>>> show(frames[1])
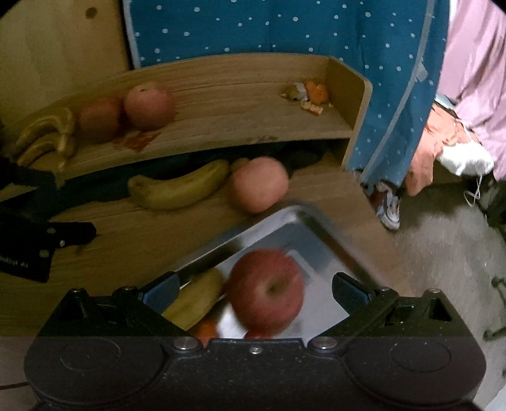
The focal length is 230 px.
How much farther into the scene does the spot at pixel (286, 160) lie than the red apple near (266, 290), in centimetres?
12.9 cm
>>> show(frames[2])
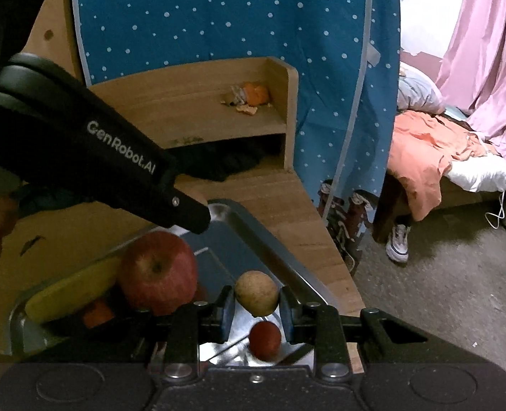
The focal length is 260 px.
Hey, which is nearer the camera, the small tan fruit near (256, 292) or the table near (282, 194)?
the small tan fruit
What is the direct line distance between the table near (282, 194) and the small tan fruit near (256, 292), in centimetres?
20.1 cm
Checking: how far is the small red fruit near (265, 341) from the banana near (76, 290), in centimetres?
15.6 cm
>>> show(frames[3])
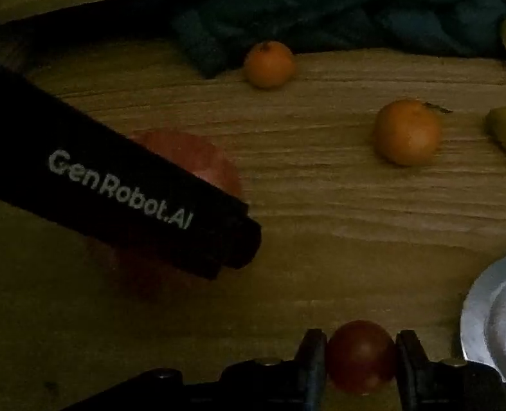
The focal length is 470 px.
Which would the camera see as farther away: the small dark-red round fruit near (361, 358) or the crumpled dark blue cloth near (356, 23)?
the crumpled dark blue cloth
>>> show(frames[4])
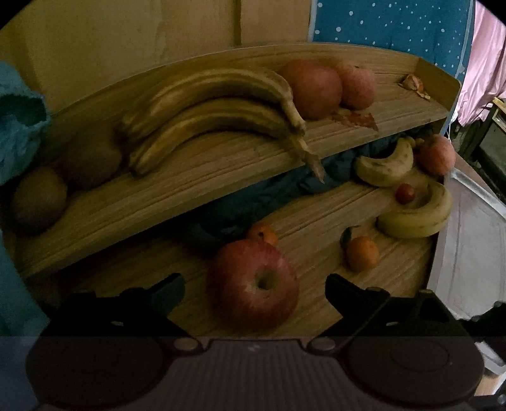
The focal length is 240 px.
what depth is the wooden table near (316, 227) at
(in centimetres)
23.4 cm
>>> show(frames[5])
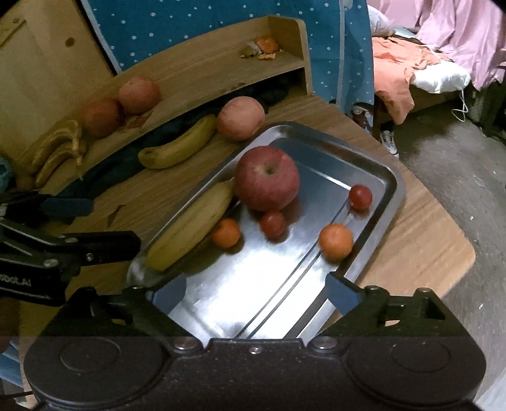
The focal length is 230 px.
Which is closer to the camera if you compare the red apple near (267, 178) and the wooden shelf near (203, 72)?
the red apple
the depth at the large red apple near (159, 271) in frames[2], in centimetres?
18.4 cm
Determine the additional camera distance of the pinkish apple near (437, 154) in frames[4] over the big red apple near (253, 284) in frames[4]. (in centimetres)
9.9 cm
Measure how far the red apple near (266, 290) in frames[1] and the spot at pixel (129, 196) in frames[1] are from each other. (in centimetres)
23.2 cm
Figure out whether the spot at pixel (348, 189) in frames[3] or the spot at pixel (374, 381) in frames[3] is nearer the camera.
the spot at pixel (374, 381) in frames[3]
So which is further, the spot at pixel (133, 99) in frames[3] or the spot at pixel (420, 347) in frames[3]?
the spot at pixel (133, 99) in frames[3]
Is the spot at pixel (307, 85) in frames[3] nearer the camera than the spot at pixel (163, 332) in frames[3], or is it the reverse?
the spot at pixel (163, 332) in frames[3]
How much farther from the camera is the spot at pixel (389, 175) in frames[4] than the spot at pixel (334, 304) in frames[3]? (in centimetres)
5.4 cm
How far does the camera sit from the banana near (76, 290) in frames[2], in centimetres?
17.5 cm
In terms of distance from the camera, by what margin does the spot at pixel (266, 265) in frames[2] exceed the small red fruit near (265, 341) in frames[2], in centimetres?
7.0 cm
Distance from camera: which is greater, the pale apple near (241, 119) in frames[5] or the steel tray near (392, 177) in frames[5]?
the pale apple
